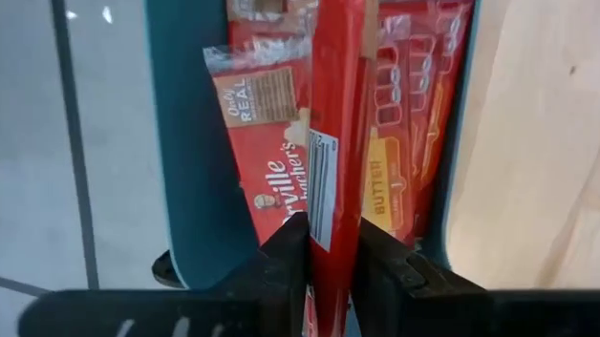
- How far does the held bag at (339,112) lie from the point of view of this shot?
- 0.073 m
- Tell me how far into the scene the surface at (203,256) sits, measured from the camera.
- 0.236 m
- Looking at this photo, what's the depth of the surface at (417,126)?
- 0.182 m
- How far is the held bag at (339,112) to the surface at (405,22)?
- 0.123 m
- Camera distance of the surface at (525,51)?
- 0.237 m
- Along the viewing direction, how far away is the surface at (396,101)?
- 0.172 m
